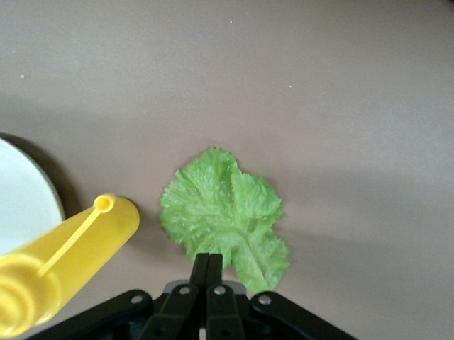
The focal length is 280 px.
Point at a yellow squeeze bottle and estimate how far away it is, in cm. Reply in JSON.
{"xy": [43, 273], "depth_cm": 15.5}
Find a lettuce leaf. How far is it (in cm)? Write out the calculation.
Pixel: (221, 209)
Endpoints: (171, 181), (287, 255)
Span in the image = √((287 - 171)² + (255 - 181)²) = 138 px
Real span ≈ 13.9 cm
Depth = focal length · real span / span in the image = 280 · 13.9 / 138 = 28.2 cm
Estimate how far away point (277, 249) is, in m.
0.28
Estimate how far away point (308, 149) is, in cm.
26.8
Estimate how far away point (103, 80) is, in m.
0.26
